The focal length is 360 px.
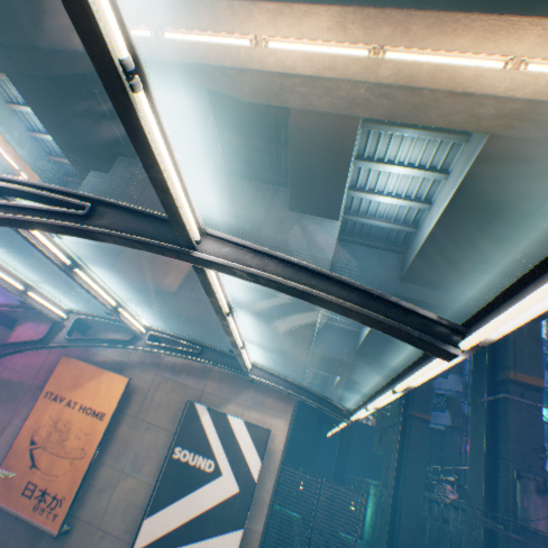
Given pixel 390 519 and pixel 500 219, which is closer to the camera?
pixel 500 219

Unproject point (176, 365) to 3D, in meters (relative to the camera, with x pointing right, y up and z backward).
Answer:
(-3.45, -3.17, -12.53)

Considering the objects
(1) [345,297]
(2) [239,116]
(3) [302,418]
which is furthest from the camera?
(3) [302,418]

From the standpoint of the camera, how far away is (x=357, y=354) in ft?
98.3

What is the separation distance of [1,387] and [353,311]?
13986mm

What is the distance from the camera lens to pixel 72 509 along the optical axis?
1069 centimetres

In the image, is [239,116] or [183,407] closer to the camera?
[183,407]

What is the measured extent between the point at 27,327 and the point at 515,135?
16732mm

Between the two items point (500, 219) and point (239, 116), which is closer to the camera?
point (500, 219)

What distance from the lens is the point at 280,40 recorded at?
7.43 metres

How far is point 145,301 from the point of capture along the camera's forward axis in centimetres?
1363

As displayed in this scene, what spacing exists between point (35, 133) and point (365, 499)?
2036 inches

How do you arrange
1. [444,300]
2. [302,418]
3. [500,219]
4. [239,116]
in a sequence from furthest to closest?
[302,418] → [444,300] → [239,116] → [500,219]

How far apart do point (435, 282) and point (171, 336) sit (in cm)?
1212

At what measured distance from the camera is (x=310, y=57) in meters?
7.64

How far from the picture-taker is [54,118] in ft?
46.0

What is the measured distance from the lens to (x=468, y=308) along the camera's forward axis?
17061 mm

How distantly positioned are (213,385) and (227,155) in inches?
380

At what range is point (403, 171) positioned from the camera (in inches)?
526

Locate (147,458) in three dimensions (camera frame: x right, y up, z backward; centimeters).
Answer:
(-400, -575, -1127)

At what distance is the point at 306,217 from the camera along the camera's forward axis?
49.7 feet

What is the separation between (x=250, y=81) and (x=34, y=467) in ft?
41.7

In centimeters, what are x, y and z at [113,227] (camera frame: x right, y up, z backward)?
(-214, 63, -458)
